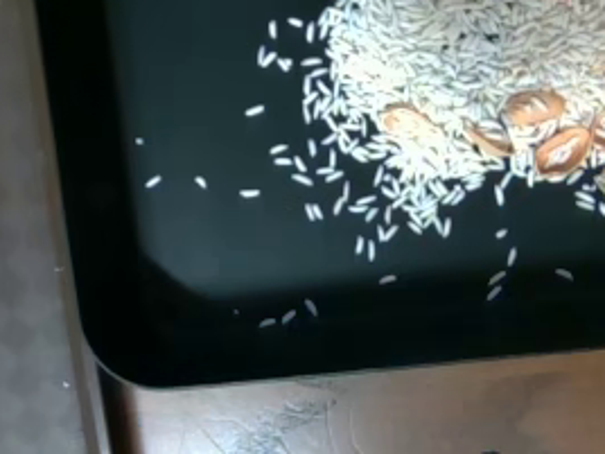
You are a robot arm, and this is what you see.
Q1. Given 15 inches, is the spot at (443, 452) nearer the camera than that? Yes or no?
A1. yes

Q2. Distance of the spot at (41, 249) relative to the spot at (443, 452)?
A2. 6.4 inches

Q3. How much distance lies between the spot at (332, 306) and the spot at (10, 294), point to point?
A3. 4.7 inches

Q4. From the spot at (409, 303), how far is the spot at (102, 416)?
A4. 4.7 inches

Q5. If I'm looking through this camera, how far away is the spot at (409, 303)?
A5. 10.1 inches

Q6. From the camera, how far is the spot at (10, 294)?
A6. 10.5 inches

